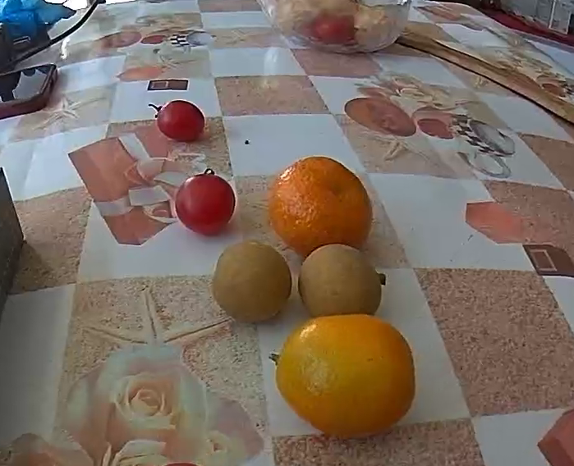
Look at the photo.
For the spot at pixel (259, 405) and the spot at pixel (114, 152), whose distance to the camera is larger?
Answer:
the spot at pixel (114, 152)
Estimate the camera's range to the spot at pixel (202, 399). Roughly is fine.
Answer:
14 cm
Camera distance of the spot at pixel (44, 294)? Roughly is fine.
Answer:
17 cm
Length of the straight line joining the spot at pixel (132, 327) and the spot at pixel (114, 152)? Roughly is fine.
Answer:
12 cm
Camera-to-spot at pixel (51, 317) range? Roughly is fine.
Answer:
16 cm
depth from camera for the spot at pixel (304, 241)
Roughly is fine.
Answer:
17 cm
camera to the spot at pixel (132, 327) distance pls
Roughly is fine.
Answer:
16 cm
